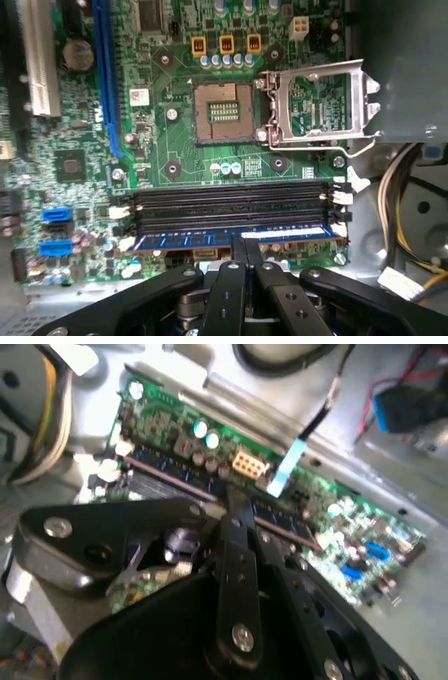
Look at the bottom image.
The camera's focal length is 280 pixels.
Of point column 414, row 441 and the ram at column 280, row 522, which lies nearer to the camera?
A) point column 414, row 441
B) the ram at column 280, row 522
A
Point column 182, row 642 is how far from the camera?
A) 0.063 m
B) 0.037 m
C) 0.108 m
A
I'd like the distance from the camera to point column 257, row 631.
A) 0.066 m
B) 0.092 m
A
